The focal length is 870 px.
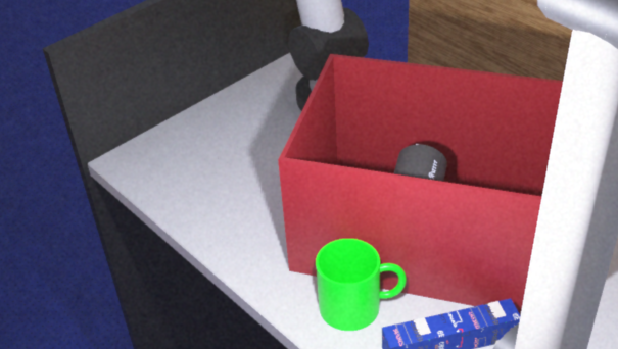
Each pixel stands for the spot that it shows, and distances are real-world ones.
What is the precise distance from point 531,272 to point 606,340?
384 mm

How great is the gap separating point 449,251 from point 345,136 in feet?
1.093

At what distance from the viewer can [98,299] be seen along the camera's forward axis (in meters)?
2.469

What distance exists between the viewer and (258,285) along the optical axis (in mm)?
1284

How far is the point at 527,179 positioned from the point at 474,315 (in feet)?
1.020

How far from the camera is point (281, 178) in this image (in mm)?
1179

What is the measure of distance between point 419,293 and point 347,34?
19.48 inches

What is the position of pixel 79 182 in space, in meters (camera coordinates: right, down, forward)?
(-0.767, 0.025, 2.866)

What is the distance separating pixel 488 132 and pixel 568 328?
20.68 inches

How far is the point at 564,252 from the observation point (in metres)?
0.804

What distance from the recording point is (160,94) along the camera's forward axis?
1.565 metres

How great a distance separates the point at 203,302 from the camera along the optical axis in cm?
194.6

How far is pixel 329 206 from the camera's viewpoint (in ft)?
3.897

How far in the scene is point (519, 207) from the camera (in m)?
1.091

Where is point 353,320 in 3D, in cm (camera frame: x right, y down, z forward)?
(6.2, 20.3, 119.7)

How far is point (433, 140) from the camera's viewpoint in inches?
54.59

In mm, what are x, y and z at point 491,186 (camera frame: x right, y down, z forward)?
(296, 19, 1414)
